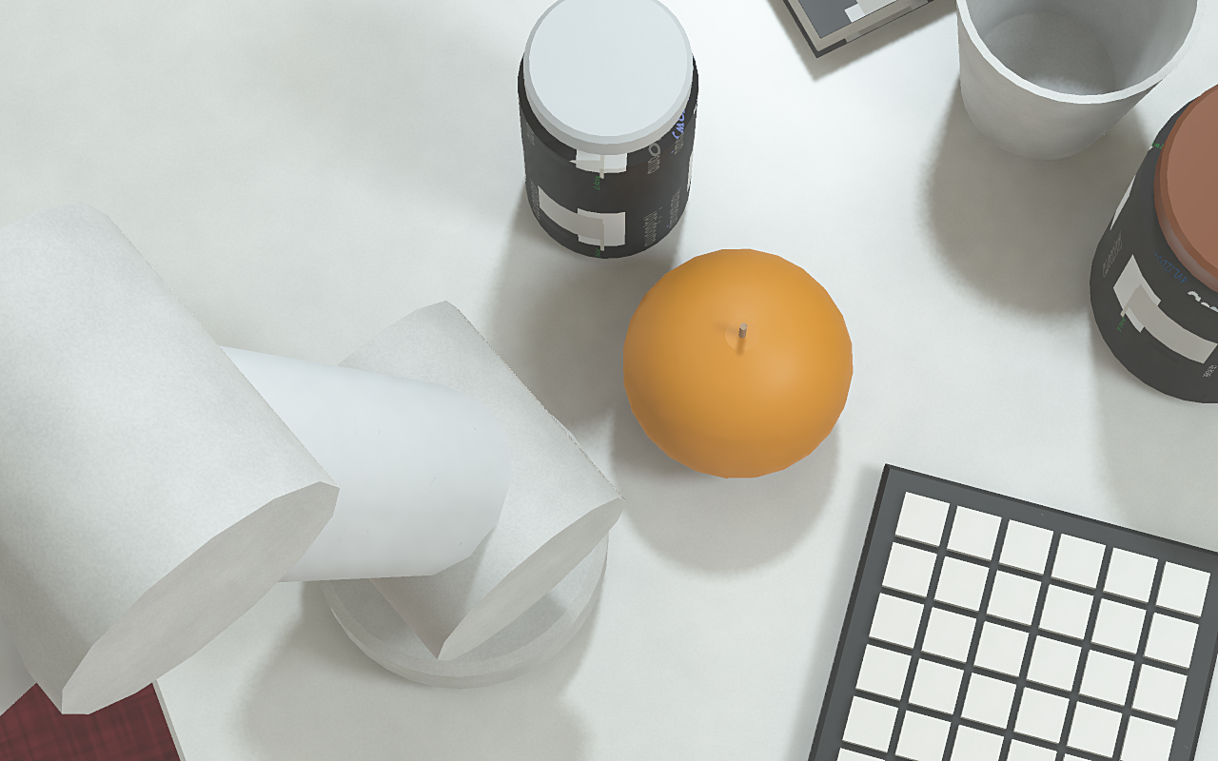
the jar at column 608, row 124 camera distance = 94.9 centimeters
camera-to-spot at pixel column 195, row 667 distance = 103.0 centimeters
point-to-point distance the spot at pixel column 1209, row 68–the jar at column 608, row 124 = 26.9 centimeters
the spot at pixel column 588, row 229 z distance from camera = 103.2 centimeters
